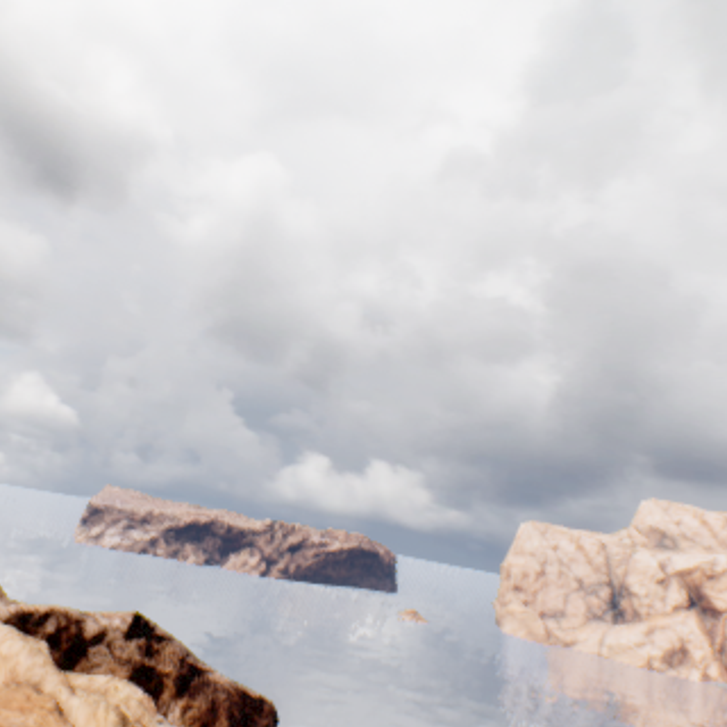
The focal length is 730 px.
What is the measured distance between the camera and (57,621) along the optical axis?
199ft

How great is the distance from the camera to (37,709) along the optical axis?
40.0 meters

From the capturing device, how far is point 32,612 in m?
59.0

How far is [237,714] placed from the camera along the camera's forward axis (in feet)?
239

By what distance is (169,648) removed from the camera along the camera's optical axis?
229 feet

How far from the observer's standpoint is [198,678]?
71.2 metres

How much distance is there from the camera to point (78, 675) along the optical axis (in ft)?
168

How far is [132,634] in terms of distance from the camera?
66.7 meters

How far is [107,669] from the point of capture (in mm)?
63162

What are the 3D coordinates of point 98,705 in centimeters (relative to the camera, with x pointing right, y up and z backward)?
(-1693, -2124, -4571)
